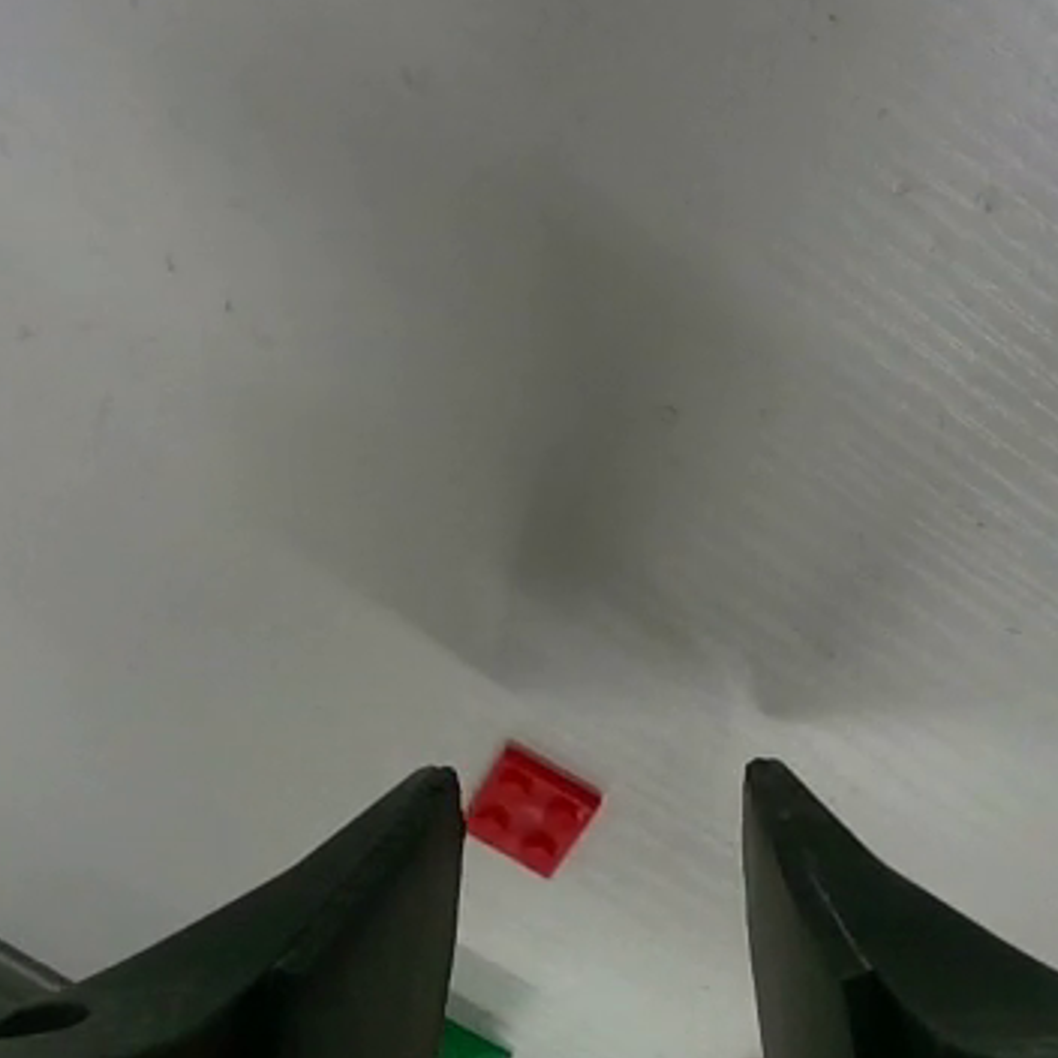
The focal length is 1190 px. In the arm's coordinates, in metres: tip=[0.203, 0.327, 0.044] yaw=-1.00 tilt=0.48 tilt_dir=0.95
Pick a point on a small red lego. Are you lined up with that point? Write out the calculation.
Small red lego: pixel (533, 807)
Spot straight below the gripper: (630, 720)
Offset right in the picture ≈ -0.015 m
Offset up in the picture ≈ -0.016 m
Picture right, in the arm's axes = (cos(yaw), sin(yaw)) = (cos(-1.00), sin(-1.00)) = (0.540, -0.841)
Picture up, in the arm's axes = (-sin(yaw), cos(yaw)) = (0.841, 0.540)
Move = offset right × picture right + offset up × picture up = -0.015 × (0.540, -0.841) + (-0.016) × (0.841, 0.540) = (-0.022, 0.004) m
New position = tip + move = (0.203, 0.327) + (-0.022, 0.004) = (0.181, 0.331) m
Length of the move = √((-0.022)² + 0.004²) = 0.022 m
Lined up (within 0.02 m)? 0.022 ≥ 0.02, so no
